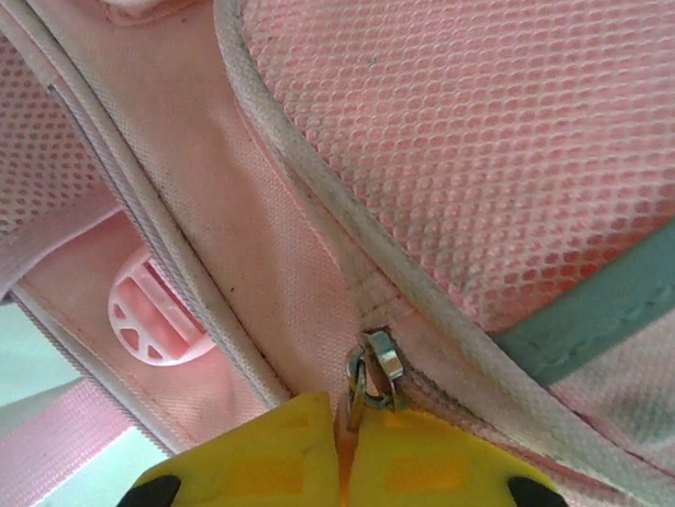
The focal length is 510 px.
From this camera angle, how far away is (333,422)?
7.7cm

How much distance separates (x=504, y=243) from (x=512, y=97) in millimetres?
24

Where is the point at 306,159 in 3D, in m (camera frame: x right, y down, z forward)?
(-0.005, -0.015, 0.082)

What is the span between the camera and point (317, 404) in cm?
8.1

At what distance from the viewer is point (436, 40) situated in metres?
0.085

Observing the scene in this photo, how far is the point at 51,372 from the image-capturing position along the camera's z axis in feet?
0.589

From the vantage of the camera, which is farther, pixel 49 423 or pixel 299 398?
pixel 49 423

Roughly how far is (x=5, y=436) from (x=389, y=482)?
16.8cm

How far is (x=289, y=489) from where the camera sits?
0.067 meters

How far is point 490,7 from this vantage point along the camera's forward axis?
0.276 feet

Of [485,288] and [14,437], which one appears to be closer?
[485,288]

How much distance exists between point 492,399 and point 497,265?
0.019 m

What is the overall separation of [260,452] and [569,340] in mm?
46

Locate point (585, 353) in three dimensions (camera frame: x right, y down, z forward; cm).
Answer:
(3.5, 1.4, 7.2)

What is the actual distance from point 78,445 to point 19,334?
0.045 m

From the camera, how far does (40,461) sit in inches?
6.83

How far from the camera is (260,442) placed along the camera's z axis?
0.233ft

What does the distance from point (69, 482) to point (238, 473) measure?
0.494ft

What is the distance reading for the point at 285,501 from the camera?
0.061m

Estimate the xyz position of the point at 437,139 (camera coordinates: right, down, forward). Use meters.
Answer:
(0.016, -0.018, 0.081)

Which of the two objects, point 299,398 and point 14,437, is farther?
point 14,437
